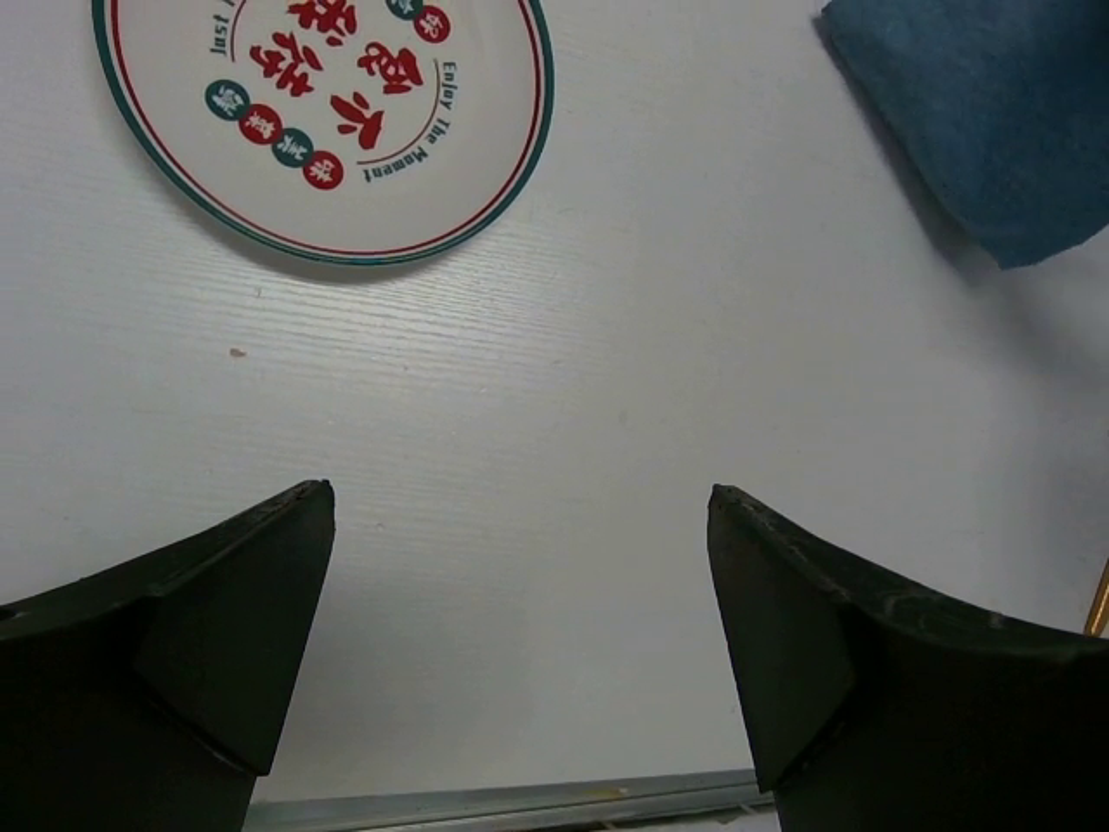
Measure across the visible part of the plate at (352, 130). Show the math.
True span ~ 18.6 cm
Opposite edges: (134, 132), (546, 132)
Apparent span = 546 - 134 = 412 px
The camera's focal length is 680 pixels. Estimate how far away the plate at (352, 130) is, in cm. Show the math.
Depth = focal length * true span / apparent span = 680 * 18.6 / 412 = 30.7 cm
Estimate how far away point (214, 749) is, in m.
0.097
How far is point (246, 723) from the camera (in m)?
0.108
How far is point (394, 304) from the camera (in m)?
0.335
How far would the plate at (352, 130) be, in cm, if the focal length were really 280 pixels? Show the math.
Depth = focal length * true span / apparent span = 280 * 18.6 / 412 = 12.6 cm
